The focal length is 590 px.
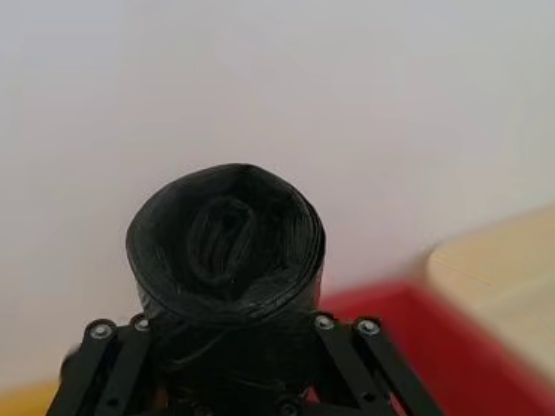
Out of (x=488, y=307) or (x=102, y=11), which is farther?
(x=488, y=307)

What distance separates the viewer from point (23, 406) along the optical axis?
344 millimetres

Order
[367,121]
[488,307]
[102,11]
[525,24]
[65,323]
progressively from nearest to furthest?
1. [102,11]
2. [65,323]
3. [367,121]
4. [525,24]
5. [488,307]

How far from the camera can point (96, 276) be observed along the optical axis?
1.138ft

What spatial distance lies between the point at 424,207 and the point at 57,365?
0.32m

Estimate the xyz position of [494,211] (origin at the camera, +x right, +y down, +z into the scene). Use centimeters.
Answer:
(19.9, 0.4, 56.8)

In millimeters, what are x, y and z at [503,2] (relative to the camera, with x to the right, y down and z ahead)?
(169, -155, 469)

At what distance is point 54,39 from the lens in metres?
0.29

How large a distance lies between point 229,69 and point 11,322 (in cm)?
19.6

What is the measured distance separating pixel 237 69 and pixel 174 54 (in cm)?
4.3

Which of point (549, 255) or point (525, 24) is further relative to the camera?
point (549, 255)

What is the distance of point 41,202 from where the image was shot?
312mm

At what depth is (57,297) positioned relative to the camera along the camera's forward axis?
13.21 inches

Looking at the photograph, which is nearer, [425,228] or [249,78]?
[249,78]

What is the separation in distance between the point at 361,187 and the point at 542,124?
209 mm

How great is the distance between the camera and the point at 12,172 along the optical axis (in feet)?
0.97

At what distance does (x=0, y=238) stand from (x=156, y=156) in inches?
3.92

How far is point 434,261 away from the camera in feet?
1.75

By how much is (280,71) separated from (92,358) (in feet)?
0.88

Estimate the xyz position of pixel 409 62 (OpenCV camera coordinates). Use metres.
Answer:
(0.093, -0.104, 0.438)

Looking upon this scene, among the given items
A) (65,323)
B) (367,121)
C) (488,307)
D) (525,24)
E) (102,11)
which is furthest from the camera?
(488,307)

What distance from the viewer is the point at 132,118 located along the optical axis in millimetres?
328

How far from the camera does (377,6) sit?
1.322ft
